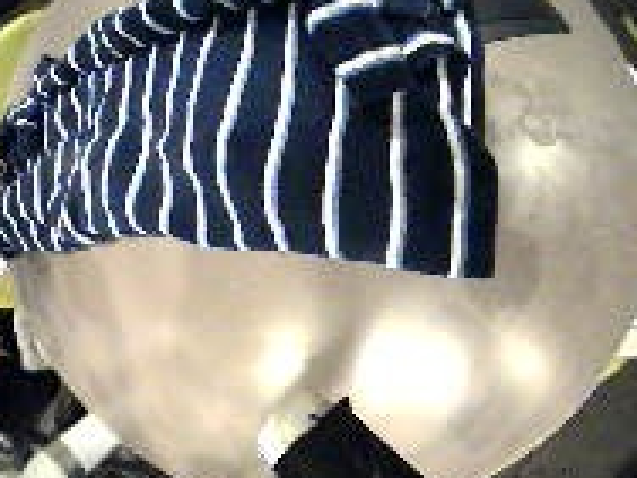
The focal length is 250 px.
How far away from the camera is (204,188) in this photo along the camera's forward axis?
0.142 m

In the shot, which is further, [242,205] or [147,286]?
[147,286]

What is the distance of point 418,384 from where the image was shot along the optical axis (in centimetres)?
15.2

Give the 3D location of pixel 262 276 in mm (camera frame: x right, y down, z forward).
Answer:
(-37, 24, 166)

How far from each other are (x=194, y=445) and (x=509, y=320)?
1.083 ft

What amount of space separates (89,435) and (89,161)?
52.1cm

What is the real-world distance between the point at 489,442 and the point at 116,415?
1.508ft

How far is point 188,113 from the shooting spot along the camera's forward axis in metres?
0.136

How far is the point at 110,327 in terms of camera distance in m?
0.210

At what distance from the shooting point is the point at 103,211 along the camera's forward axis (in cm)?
15.8

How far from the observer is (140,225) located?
0.155 metres

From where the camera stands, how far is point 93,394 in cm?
24.8

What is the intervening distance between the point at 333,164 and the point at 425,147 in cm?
4.1

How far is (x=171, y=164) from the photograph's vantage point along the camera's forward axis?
0.148m

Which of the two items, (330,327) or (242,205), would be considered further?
(330,327)

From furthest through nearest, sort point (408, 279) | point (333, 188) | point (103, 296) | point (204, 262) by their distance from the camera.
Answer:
point (103, 296) → point (204, 262) → point (408, 279) → point (333, 188)

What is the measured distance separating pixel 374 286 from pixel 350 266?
0.019 m

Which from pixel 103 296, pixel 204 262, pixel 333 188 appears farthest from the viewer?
pixel 103 296

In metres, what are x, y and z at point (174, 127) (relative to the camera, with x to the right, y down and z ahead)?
(-0.087, -0.076, 0.144)

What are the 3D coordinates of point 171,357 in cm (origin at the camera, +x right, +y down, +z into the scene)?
(-13.7, 10.7, 19.4)

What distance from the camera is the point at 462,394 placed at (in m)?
0.145

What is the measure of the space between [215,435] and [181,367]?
87 millimetres

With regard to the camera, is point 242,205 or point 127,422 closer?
point 242,205
